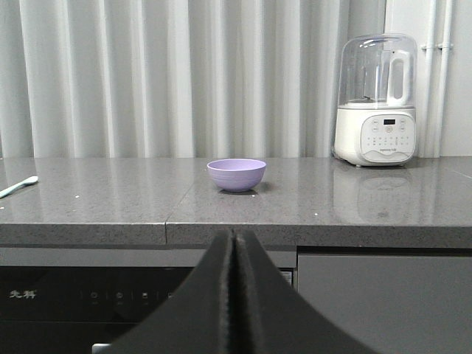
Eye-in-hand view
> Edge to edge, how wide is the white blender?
21.8 cm.
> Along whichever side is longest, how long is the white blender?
35.7 cm.
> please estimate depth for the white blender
98.2 cm.
